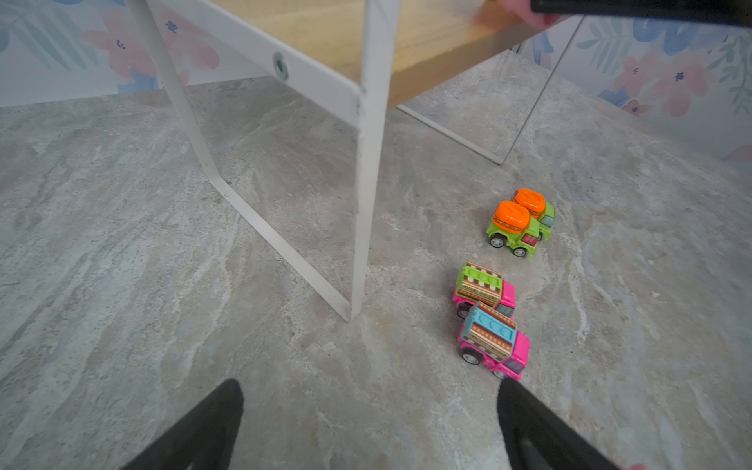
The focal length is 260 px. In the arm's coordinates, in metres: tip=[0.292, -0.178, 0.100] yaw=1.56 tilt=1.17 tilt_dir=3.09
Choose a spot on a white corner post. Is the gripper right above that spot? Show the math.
White corner post: at (369, 145)
Spot straight below the gripper: (356, 428)
Error right in the picture ≈ -0.004 m
Error up in the picture ≈ 0.058 m
Picture right, in the arm's axes = (cos(yaw), sin(yaw)) = (cos(1.56), sin(1.56)) = (0.011, 1.000)
Picture up, in the arm's axes = (-sin(yaw), cos(yaw)) = (-1.000, 0.011)
Move = error right × picture right + error up × picture up = -0.004 × (0.011, 1.000) + 0.058 × (-1.000, 0.011) = (-0.058, -0.003) m
Target = tip + move = (0.292, -0.178) + (-0.058, -0.003) = (0.234, -0.181) m
Distance to move = √((-0.058)² + (-0.003)²) = 0.058 m
Lined up (within 0.02 m)? 0.058 ≥ 0.02, so no
